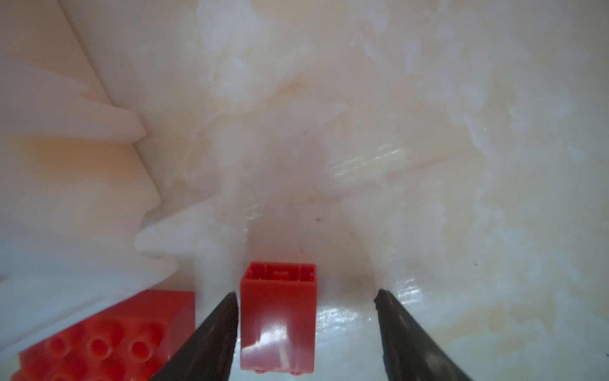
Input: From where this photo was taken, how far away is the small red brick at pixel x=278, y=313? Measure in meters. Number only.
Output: 0.083
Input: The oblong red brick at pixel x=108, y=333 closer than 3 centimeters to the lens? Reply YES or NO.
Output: NO
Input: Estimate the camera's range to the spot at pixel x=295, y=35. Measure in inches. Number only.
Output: 3.5
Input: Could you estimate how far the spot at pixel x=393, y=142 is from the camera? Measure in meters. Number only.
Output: 0.094
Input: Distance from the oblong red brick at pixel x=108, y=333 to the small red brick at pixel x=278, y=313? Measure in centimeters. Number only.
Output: 6.6
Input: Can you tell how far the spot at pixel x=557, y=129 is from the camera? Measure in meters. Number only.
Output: 0.094
